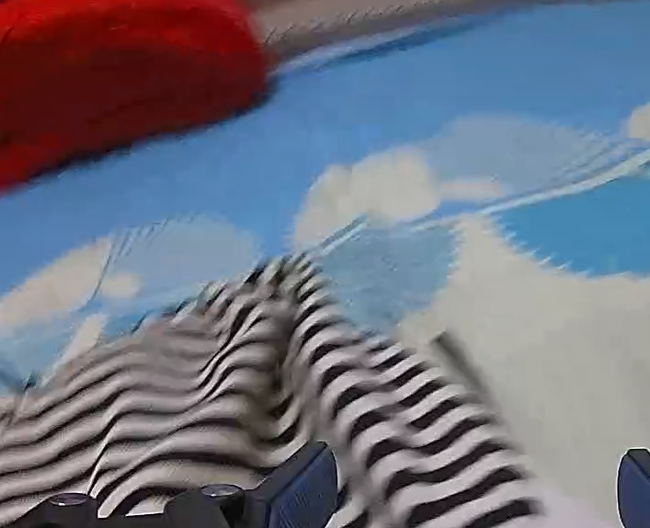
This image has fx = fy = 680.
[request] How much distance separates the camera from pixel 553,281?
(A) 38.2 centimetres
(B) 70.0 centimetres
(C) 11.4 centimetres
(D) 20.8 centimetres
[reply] (A)
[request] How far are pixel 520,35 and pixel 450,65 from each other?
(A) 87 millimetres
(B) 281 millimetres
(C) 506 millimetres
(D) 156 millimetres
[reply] (D)
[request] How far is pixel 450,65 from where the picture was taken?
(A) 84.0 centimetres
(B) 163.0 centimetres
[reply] (A)
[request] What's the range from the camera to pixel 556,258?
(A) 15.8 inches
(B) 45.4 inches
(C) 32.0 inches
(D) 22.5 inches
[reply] (A)
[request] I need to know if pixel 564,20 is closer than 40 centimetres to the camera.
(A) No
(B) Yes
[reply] (A)
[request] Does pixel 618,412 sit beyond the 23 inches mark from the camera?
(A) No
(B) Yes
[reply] (A)
